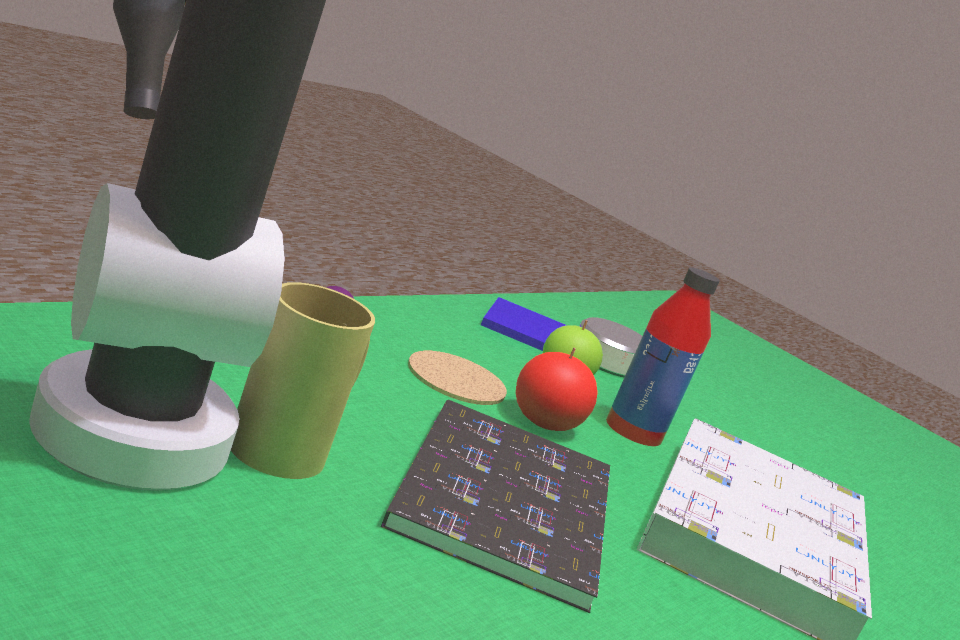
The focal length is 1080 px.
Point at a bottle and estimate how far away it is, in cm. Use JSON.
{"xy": [664, 362], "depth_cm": 98.2}
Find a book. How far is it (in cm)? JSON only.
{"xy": [506, 504], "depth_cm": 77.0}
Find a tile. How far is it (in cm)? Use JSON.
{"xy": [519, 323], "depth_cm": 118.2}
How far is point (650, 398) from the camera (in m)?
0.993
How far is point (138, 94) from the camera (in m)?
0.921
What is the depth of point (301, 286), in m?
0.737
